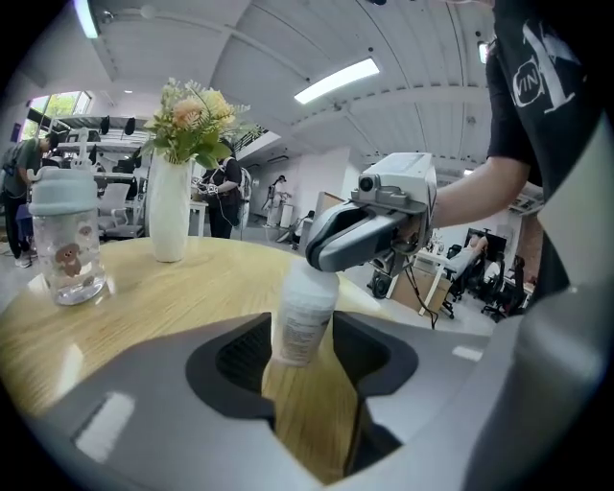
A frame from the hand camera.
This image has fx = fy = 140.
please estimate depth for point [192, 136]
It's roughly 0.5 feet from the lens.
How far off is point [366, 221] from whoever took this picture?
0.4 feet, roughly.
What is the distance between the camera and point [271, 119]?
Somewhere near 8.6 feet.
Judging by depth only, is point [358, 256] nearer to the viewer than point [306, 199]?
yes
From the camera's point of view, which is nearer: point [279, 209] or point [331, 123]?
Point [331, 123], it seems.
Point [306, 199] and point [366, 221]: distance?
It's about 14.4 feet.
